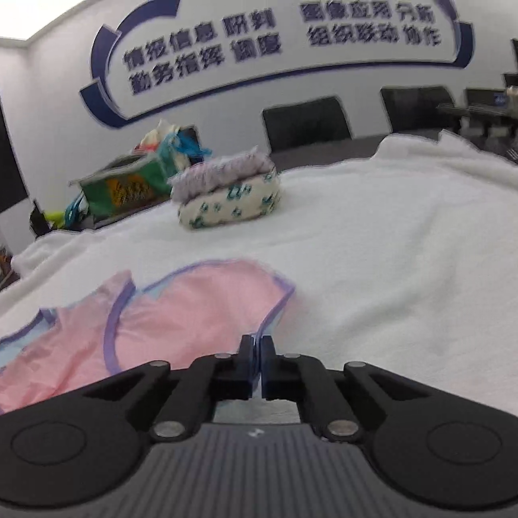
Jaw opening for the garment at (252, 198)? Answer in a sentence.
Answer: It measures about 56 mm.
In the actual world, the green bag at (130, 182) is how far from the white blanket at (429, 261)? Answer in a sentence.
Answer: I get 723 mm.
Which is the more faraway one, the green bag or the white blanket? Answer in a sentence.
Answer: My answer is the green bag.
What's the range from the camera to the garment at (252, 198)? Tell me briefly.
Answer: Somewhere near 435 mm.
